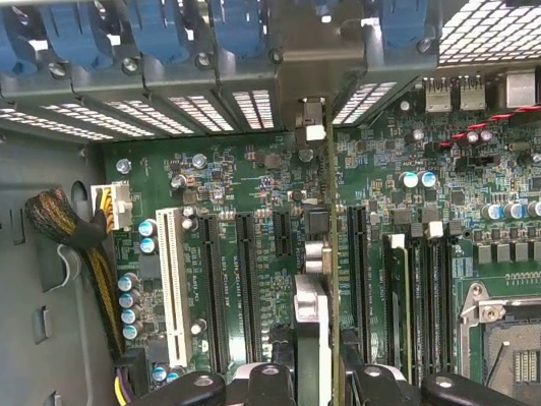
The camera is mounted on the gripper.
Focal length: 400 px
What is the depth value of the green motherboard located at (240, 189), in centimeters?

I'd estimate 22.3 cm.

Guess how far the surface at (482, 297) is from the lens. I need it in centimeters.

The camera is 22.0 cm from the surface at (482, 297).

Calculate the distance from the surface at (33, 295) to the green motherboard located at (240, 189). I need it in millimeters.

109 mm or so.

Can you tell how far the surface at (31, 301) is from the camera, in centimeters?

It's roughly 16.4 cm from the lens.

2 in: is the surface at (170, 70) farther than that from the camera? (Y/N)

Y

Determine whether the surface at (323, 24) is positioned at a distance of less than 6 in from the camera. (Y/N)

Y

